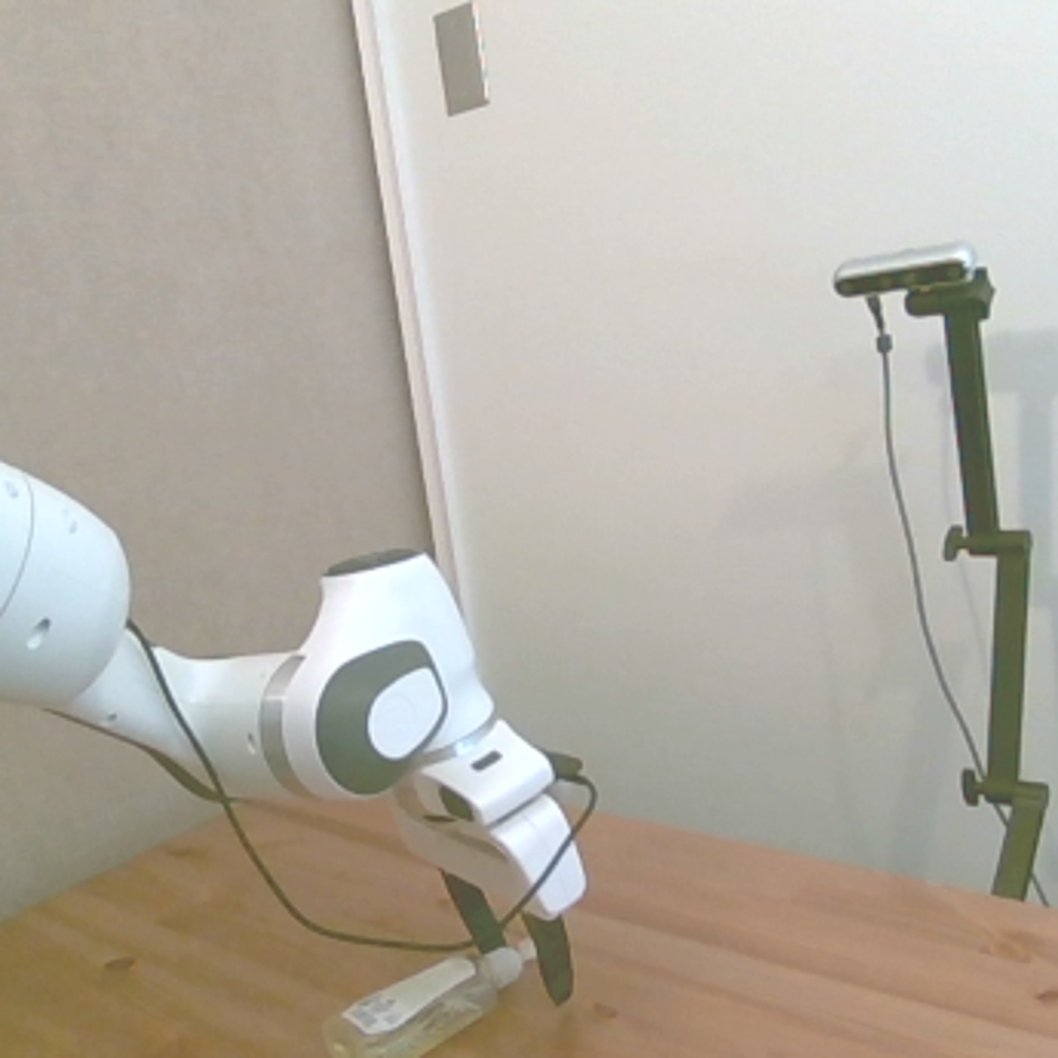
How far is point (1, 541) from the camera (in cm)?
53.0
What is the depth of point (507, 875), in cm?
81.6
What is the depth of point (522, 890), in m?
0.81
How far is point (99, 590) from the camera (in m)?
0.57
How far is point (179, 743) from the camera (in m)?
0.76
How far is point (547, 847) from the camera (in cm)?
78.8
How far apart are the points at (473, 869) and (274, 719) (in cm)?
21.2
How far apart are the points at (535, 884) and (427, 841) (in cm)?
14.8
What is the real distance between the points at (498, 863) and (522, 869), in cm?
4.2
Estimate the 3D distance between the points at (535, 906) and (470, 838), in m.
0.07
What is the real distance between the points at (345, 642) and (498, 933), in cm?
31.7
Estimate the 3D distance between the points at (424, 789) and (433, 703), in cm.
8.0
